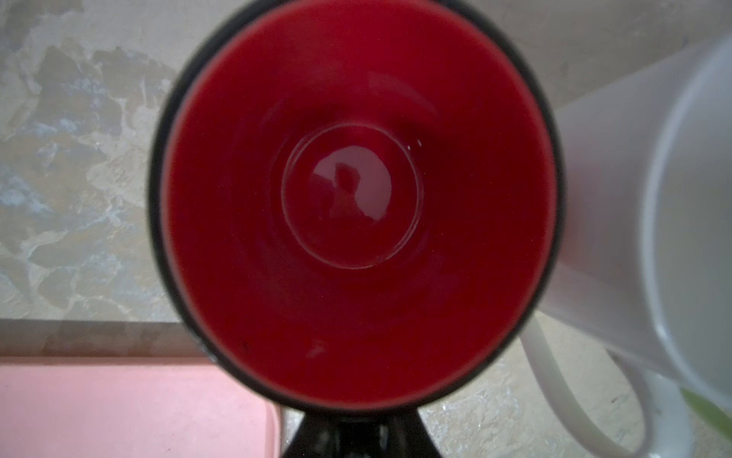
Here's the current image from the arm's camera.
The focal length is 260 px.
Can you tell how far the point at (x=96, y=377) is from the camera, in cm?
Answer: About 12.7 cm.
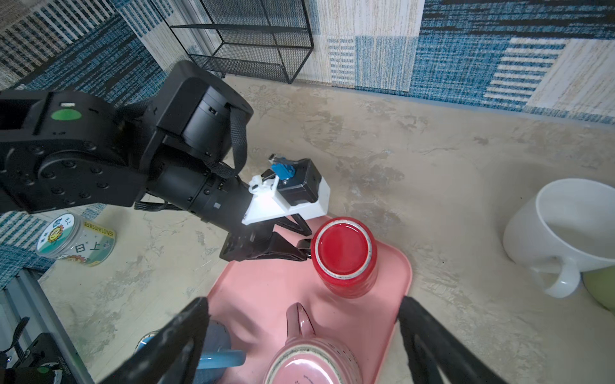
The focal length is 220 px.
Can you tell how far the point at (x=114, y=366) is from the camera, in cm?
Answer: About 35.2 cm.
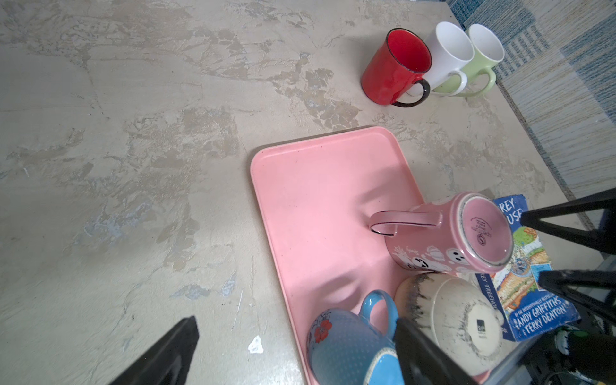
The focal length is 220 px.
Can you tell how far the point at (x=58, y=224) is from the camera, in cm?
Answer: About 23.8 cm.
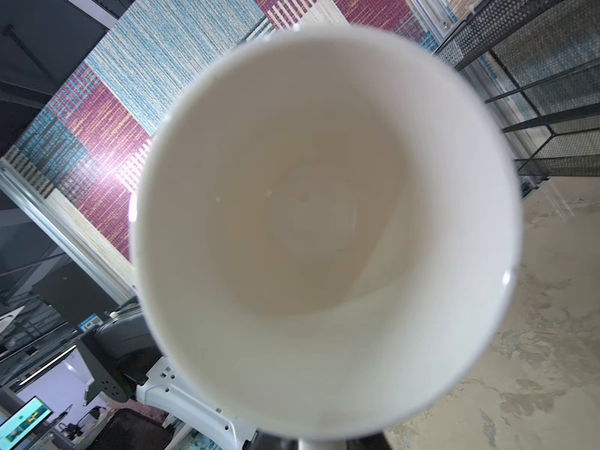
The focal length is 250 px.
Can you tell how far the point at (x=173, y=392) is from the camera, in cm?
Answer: About 41.0 cm.
